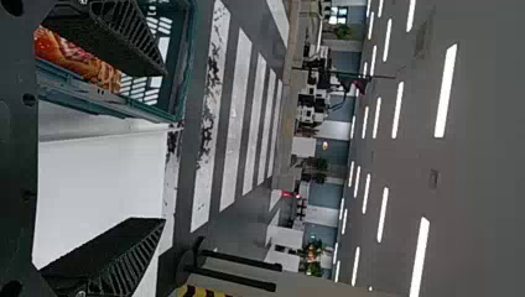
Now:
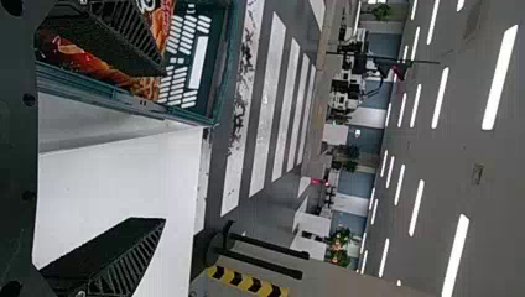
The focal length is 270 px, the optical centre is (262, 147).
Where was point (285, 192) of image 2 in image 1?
[256, 205]
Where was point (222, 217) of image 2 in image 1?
[192, 233]
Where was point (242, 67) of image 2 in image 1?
[209, 80]
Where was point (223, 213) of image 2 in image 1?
[193, 229]
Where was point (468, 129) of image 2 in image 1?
[423, 137]
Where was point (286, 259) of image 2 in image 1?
[259, 273]
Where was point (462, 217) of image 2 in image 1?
[423, 220]
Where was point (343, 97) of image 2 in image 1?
[310, 110]
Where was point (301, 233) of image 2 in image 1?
[274, 247]
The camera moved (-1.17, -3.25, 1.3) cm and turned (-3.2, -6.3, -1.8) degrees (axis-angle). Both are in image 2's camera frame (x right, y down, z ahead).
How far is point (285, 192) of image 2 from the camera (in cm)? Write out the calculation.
In image 1: (256, 205)
Lens distortion: small
With the camera's turn undone = (256, 205) rotated by (3.2, 6.3, 1.8) degrees = (284, 190)
Parallax in y = 190 - 192 = -2 px, too small to triangulate
Depth by eye ≈ 541.9 cm
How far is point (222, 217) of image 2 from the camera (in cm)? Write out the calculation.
In image 1: (192, 233)
Lens distortion: small
With the camera's turn undone = (192, 233) rotated by (3.2, 6.3, 1.8) degrees = (221, 213)
Parallax in y = 213 - 217 = -4 px, too small to triangulate
Depth by eye ≈ 273.0 cm
